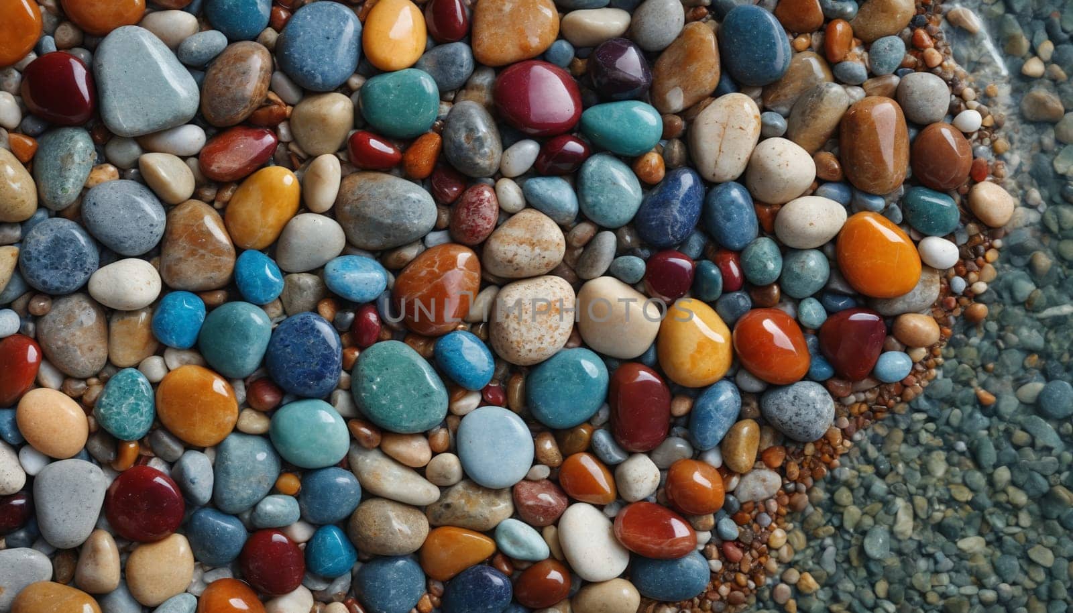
Could you tell me the width of the flat oval stone at (142, 84)? No need to be exact.
approximately 4 centimetres
How wide is the turquoise pebble at (398, 389) from the gripper's point of view? No need to be exact.
approximately 3 centimetres
How long is the orange speckled stone at (874, 145) from one end to the other? No need to be exact.
approximately 4 centimetres
Estimate the physical length of the red pebble at (638, 407) from the picture. No need to be exact.
approximately 3 centimetres
I'm curious how wide the blue pebble at (305, 355) is. No need to be exact.
approximately 3 centimetres
